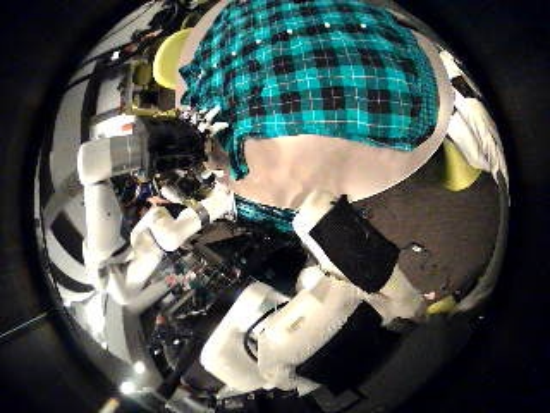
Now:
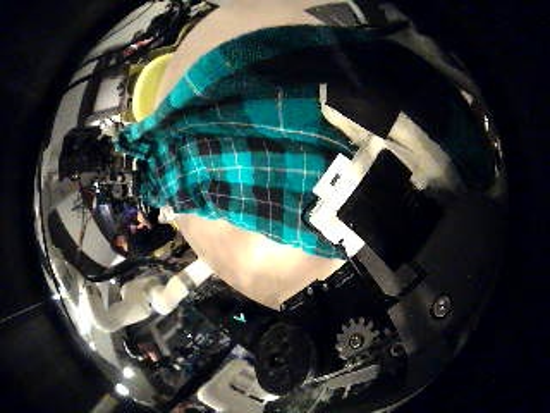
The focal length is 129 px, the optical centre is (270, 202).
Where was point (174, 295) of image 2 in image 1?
[186, 228]
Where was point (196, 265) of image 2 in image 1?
[213, 198]
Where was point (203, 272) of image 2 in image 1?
[221, 205]
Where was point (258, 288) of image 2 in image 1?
[285, 175]
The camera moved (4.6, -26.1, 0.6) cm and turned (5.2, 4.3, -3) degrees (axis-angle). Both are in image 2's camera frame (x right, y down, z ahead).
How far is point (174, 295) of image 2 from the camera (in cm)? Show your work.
Same point in image 1: (186, 228)
Lens distortion: too large to triangulate
Depth by eye ≈ 35.9 cm
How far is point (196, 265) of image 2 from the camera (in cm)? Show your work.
Same point in image 1: (213, 198)
Lens distortion: too large to triangulate
Depth by eye ≈ 48.2 cm
